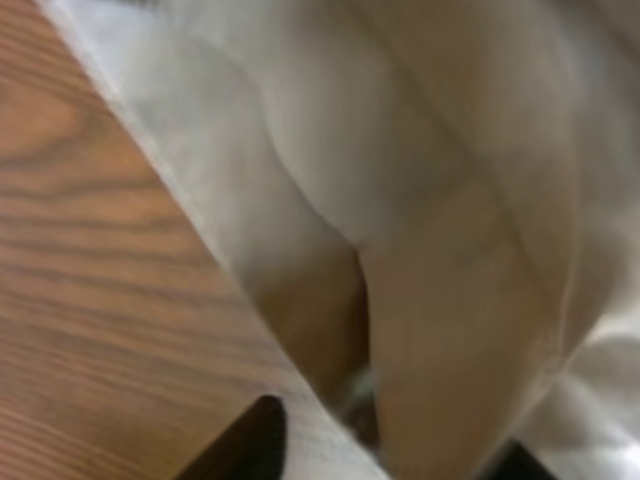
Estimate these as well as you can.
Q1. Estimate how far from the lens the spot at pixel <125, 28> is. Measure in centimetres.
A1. 12 cm

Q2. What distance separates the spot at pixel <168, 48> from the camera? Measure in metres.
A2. 0.12 m

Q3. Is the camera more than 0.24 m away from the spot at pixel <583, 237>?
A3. No

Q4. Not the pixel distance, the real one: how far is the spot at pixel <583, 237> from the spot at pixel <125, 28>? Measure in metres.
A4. 0.12 m

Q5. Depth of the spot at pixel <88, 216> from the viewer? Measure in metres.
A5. 0.15 m

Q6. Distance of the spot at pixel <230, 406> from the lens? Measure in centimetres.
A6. 16 cm

